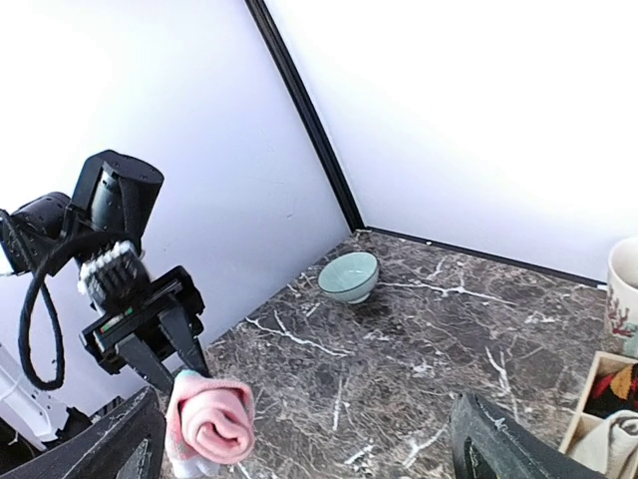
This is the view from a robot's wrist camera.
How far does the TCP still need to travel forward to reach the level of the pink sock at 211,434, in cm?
2.9 cm
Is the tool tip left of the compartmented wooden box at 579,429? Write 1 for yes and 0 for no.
1
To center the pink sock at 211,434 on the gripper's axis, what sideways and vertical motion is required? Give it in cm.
Left 4.9 cm, then down 6.4 cm
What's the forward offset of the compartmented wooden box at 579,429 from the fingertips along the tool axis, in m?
0.058 m
